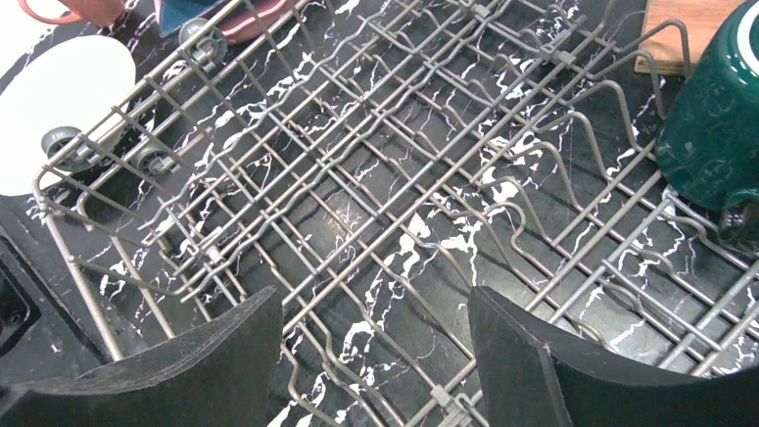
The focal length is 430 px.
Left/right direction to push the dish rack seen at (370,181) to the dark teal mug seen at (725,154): right.
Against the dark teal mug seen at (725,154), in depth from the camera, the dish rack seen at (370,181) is farther.
